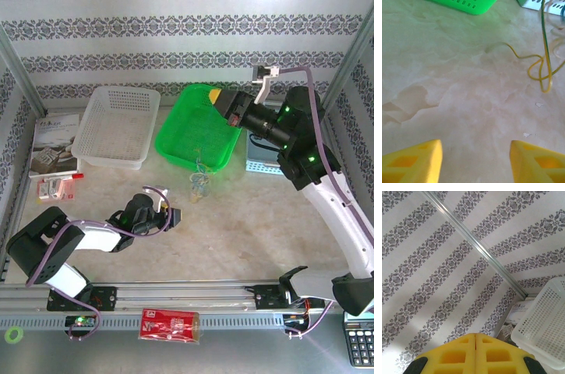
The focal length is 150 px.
> Depth comparison between the point at column 524, row 144 and the point at column 438, row 121: which is farther?
The point at column 438, row 121
> Give me the range from the camera to the table at column 450, row 95. Report lengths in centimeters.
~14.9 cm
> Can you tell how far the point at column 526, row 167 is from the camera, in centimeters?
~6.6 cm
> How far is the point at column 435, row 39 from me, looking through this camera, in centimeters?
~17.1 cm
> Along the viewing direction, how far away is the point at column 482, row 42, in centimeters?
~20.4 cm
> What's the distance to the point at column 550, row 58 from the camera position, in centimeters?
~26.7 cm
> What's the z-distance of the point at column 564, row 100 from the camera, in centimeters?
~22.9 cm
